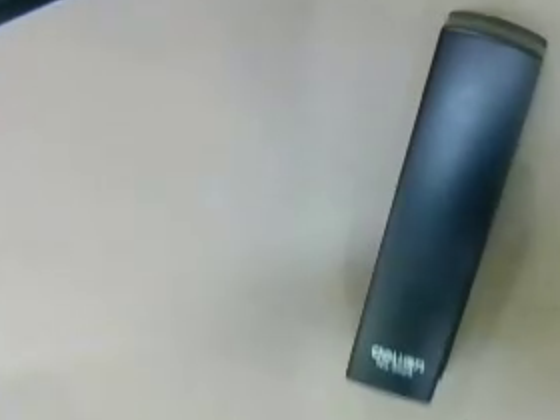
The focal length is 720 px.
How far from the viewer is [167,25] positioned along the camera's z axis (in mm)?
254

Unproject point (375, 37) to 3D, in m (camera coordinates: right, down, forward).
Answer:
(0.030, -0.058, 0.235)

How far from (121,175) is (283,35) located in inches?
3.12

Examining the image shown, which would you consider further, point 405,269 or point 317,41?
point 317,41

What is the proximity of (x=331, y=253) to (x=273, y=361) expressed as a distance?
0.153 ft

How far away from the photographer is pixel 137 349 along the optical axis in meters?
0.275

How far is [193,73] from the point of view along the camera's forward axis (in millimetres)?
254

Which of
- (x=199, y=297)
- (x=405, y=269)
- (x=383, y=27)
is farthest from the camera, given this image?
(x=199, y=297)

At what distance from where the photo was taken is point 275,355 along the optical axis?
0.260 metres

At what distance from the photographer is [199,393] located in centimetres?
27.1

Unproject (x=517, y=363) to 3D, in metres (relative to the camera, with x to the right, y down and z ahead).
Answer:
(0.081, 0.053, 0.235)

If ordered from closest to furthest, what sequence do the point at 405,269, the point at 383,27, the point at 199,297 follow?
1. the point at 405,269
2. the point at 383,27
3. the point at 199,297

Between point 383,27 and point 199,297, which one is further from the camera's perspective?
point 199,297

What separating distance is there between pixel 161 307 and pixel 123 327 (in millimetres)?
19

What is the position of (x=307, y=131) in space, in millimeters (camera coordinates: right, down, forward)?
(9, -27, 245)

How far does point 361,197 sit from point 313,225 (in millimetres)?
19

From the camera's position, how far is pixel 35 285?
0.285 meters

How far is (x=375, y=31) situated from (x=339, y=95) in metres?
0.025

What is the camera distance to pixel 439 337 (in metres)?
0.203

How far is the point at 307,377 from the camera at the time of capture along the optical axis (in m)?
0.257

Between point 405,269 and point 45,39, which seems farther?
point 45,39

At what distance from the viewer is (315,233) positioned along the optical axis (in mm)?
249
